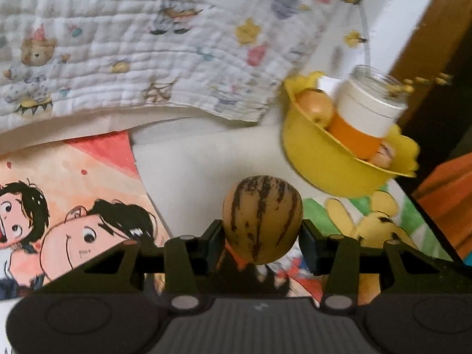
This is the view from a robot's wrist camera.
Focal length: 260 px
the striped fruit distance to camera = 137 mm
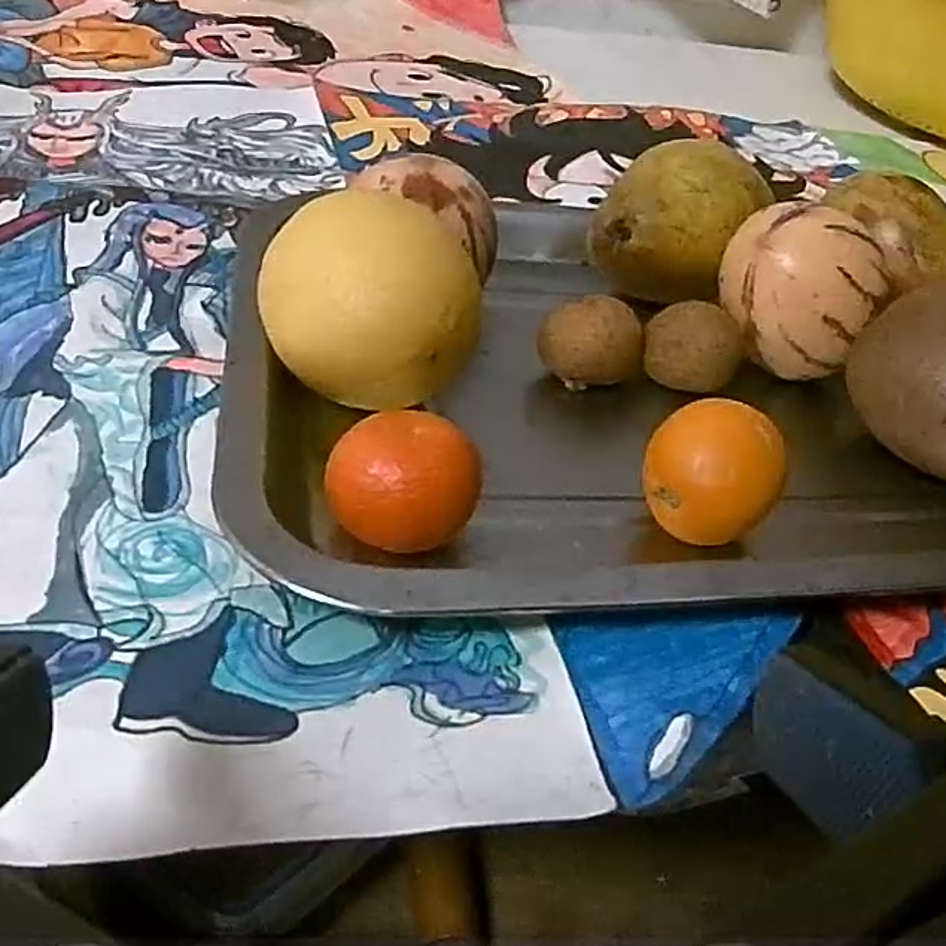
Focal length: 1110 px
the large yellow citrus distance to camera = 264 mm
